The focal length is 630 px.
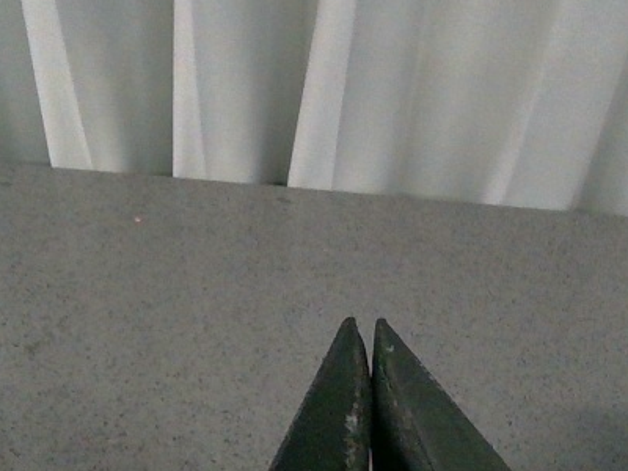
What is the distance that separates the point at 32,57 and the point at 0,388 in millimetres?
309

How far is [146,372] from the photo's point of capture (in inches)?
17.04

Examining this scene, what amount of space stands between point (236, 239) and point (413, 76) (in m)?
0.222

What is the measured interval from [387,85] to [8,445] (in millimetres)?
413

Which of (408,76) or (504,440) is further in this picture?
(408,76)

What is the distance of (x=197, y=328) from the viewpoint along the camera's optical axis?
0.470 meters

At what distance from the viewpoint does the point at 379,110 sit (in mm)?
586

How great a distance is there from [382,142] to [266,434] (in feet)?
1.043

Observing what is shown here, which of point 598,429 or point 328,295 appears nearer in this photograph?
point 598,429

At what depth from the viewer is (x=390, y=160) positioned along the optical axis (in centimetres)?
62.9

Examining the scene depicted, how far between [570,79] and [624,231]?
165 millimetres

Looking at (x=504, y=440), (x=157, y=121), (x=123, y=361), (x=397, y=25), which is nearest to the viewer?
(x=504, y=440)

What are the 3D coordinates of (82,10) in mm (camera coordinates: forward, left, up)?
(530, 201, 196)

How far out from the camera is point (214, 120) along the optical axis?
0.592m

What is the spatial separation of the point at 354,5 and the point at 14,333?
366mm

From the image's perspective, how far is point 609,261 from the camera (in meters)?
0.572

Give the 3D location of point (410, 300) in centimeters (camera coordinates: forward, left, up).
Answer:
(51.2, -7.8, -5.2)

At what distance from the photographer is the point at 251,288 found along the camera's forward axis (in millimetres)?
513

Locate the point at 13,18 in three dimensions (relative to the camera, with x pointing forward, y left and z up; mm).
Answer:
(563, 279, 202)

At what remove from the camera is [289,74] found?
597mm

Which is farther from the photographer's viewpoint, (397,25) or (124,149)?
(124,149)

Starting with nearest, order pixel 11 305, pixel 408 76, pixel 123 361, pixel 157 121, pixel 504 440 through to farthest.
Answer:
pixel 504 440, pixel 123 361, pixel 11 305, pixel 408 76, pixel 157 121

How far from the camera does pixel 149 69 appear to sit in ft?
1.972
